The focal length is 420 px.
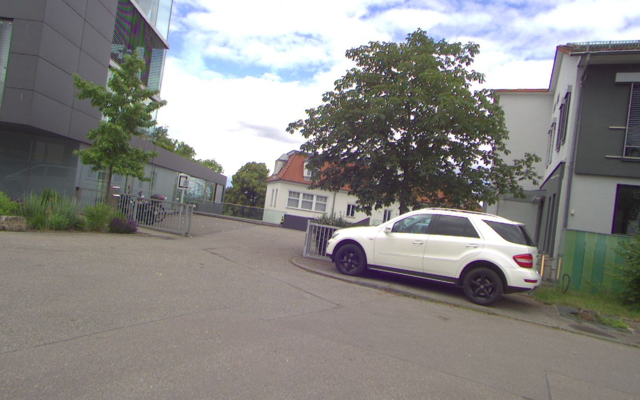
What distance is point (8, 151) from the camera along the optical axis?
52.4ft

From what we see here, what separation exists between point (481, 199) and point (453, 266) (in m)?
3.61

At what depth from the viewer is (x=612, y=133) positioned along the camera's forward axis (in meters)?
14.4

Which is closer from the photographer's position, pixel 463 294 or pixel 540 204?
pixel 463 294

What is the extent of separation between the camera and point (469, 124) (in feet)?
37.6

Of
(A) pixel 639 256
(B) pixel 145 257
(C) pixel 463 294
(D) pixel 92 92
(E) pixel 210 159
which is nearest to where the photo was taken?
(B) pixel 145 257

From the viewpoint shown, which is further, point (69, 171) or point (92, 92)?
point (69, 171)

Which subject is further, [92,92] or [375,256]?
[92,92]

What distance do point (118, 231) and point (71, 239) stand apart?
279 cm

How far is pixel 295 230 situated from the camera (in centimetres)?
2863

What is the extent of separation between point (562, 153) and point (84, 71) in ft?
61.2

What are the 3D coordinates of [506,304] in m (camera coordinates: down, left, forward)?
(2.12, -3.91, 8.99)

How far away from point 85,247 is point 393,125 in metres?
9.24

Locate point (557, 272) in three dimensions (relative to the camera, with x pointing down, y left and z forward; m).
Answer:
(2.42, -8.16, 14.85)

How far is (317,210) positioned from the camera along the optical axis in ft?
133

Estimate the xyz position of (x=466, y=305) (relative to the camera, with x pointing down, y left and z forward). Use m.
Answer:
(1.98, -2.85, 8.32)

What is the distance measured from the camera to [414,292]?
8819 millimetres

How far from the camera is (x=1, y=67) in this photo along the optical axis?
12909 mm

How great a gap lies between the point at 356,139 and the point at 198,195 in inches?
1059

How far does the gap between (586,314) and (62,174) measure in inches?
692

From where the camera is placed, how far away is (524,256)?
8.23 meters

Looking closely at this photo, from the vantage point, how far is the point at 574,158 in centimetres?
1484

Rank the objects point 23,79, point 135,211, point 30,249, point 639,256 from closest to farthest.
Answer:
1. point 30,249
2. point 639,256
3. point 23,79
4. point 135,211
